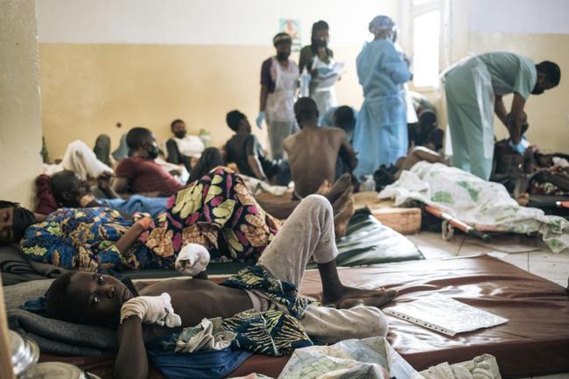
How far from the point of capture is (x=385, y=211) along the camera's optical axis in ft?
14.5

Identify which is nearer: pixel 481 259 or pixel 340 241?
pixel 481 259

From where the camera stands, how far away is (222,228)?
2967mm

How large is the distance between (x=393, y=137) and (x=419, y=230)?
73.4 inches

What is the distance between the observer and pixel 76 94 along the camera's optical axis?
27.5 ft

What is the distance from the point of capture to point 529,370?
190 cm

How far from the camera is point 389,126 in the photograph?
6031 millimetres

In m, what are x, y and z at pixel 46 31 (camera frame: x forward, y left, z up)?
(8.20, 3.49, 2.33)

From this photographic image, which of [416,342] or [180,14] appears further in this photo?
[180,14]

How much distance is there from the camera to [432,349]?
188 centimetres

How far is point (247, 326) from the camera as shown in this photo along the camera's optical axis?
187cm

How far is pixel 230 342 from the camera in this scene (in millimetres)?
1812

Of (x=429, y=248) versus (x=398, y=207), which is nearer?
(x=429, y=248)

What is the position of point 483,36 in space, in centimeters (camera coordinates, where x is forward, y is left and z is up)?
(686, -245, 188)

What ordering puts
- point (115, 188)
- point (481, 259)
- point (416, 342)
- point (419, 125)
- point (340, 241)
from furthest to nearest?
point (419, 125) > point (115, 188) > point (340, 241) > point (481, 259) > point (416, 342)

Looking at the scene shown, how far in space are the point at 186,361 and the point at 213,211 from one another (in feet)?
3.80

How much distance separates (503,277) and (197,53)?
6856 millimetres

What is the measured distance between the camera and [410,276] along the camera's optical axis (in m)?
2.71

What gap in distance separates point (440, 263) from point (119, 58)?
6.80 meters

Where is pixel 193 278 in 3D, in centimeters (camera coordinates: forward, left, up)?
(207, 34, -33)

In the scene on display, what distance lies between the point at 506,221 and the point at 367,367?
9.55 ft

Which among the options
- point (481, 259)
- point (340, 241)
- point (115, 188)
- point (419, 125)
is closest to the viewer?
point (481, 259)

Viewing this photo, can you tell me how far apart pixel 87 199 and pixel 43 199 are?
0.96ft
